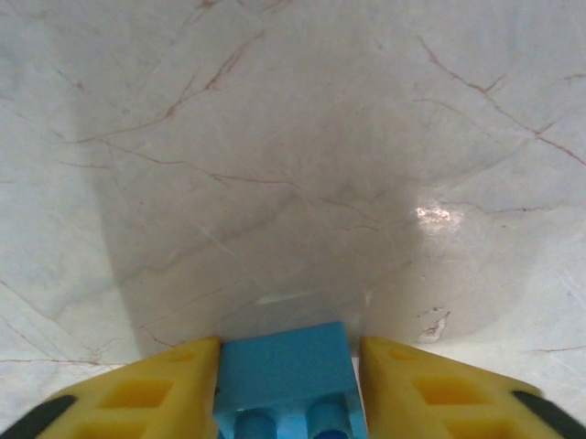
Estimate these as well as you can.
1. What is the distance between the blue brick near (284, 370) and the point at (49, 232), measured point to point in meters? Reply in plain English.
They're about 0.059 metres apart.
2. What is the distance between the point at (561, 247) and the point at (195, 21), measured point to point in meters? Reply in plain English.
They're about 0.090 metres apart.
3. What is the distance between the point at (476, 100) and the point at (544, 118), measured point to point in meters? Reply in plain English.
They're about 0.014 metres apart.
